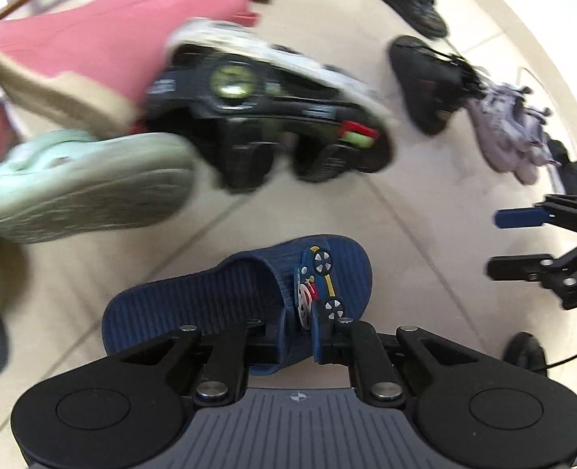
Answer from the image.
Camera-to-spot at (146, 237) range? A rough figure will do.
It's roughly 20 cm from the lens.

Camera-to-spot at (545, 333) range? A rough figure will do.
It's roughly 34 cm from the lens.

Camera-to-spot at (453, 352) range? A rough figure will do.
It's roughly 7 cm from the lens.

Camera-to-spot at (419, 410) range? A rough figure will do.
It's roughly 5 cm from the lens.

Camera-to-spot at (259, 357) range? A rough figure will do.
It's roughly 9 cm from the lens.

